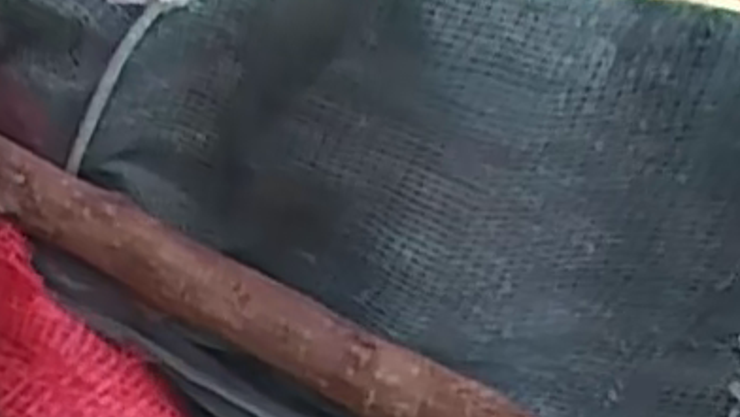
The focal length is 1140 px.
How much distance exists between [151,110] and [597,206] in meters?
0.14

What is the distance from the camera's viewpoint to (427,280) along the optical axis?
33.1 centimetres

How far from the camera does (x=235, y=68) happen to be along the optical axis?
37.0cm

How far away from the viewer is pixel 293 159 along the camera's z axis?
34.0cm

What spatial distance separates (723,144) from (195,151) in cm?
16.4

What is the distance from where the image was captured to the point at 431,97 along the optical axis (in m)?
0.31

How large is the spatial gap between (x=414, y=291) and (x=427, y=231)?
19mm

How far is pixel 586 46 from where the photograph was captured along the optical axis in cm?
31.6

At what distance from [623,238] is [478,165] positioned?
0.149ft

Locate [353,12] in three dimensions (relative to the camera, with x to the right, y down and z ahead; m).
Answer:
(-0.005, -0.057, 0.336)

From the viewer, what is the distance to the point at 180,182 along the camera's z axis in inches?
14.84

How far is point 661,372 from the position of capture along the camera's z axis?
0.32 meters

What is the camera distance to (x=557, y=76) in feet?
1.04

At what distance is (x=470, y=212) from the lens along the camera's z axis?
0.33 m

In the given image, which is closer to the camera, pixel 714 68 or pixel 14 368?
pixel 714 68

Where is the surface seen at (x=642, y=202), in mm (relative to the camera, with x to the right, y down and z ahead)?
(74, -2, 322)

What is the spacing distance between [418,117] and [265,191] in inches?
2.41

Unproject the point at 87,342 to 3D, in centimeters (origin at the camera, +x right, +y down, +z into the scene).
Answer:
(-8.6, 4.1, 34.1)

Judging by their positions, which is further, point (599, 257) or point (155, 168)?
point (155, 168)

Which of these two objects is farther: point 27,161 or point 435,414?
point 27,161

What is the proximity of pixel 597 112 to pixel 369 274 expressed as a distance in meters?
0.08
